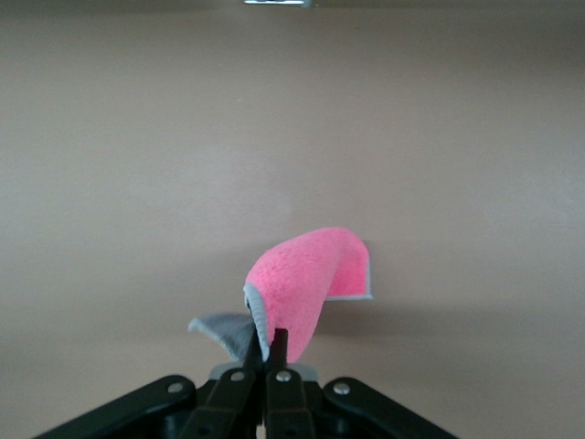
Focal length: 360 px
How far apart are pixel 536,220 and pixel 425,84 in real space, point to point?
Answer:
207 millimeters
What's the depth of pixel 456,66 in this frame?
Answer:
426 millimeters
What's the distance to pixel 170,417 from the camera position?
Answer:
102 millimeters
At what distance from the camera does pixel 227,193 appear?
Answer:
428 millimeters
I want to know how far pixel 355,272 is from the camera.
Answer:
396 millimeters
How far is it from pixel 283,62 over to pixel 355,272?
Answer:
268 millimeters
